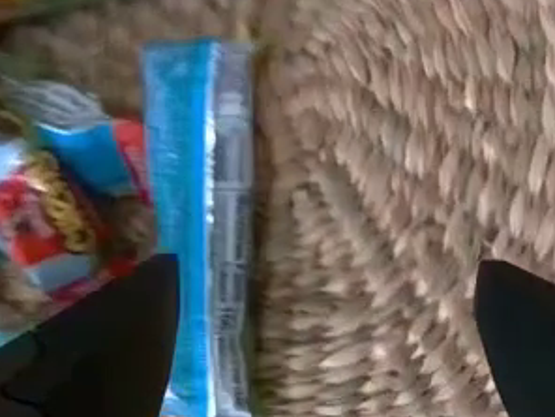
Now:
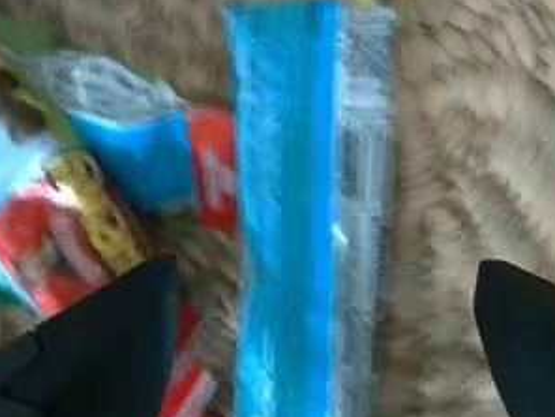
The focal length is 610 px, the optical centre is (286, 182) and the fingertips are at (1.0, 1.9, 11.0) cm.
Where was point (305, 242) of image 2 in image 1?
[190, 213]
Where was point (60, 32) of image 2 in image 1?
[51, 65]
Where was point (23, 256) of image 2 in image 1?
[3, 221]
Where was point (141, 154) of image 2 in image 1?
[85, 152]
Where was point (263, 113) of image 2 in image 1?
[163, 121]
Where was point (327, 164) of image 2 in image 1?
[204, 157]
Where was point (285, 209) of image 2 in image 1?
[179, 190]
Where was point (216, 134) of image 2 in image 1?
[133, 136]
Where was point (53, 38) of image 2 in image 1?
[44, 69]
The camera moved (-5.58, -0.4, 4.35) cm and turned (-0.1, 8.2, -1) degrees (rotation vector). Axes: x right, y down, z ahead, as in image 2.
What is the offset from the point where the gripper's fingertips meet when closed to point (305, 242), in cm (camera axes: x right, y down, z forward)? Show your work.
Same point in image 1: (190, 213)
Lens distortion: small
Without the rotation = (190, 213) rotated by (0.1, -8.2, 1) degrees = (97, 210)
Parallax in x = 97 − 305 = -208 px
Pixels from centre = 97 − 286 = -189 px
Depth = (focal length × move right − pixels from centre × move ahead) / parallax = (610 × (-5.58) − (-189) × 4.35) / (-208) = (-3403.8 − (-822.15)) / (-208) = -2581.65 / (-208) = 12.4 cm
Right of the camera = (x − centre x) × depth / focal length = (305 − 286) × 12.4 / 610 = 0.4 cm
Down from the camera = (y − centre y) × depth / focal length = (242 − 182) × 12.4 / 610 = 1.2 cm
Offset = (right, down, depth) − fingertips = (0.4, 1.2, 12.4) − (1.0, 1.9, 11.0) = (-0.6, -0.7, 1.4) cm
Between the fingers? no
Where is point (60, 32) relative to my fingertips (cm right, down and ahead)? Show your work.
Same point in image 1: (51, 65)
Lens distortion: small
Without the rotation = (51, 65) rotated by (0.1, -8.2, 1) degrees = (-54, 51)
Parallax in x = -54 − 60 = -114 px
Pixels from centre = -54 − 286 = -340 px
Depth = (focal length × move right − pixels from centre × move ahead) / parallax = (610 × (-5.58) − (-340) × 4.35) / (-114) = (-3403.8 − (-1479)) / (-114) = -1924.8 / (-114) = 16.9 cm
Right of the camera = (x − centre x) × depth / focal length = (60 − 286) × 16.9 / 610 = -6.3 cm
Down from the camera = (y − centre y) × depth / focal length = (32 − 182) × 16.9 / 610 = -4.2 cm
Offset = (right, down, depth) − fingertips = (-6.3, -4.2, 16.9) − (1.0, 1.9, 11.0) = (-7.3, -6.1, 5.9) cm
Between the fingers? no
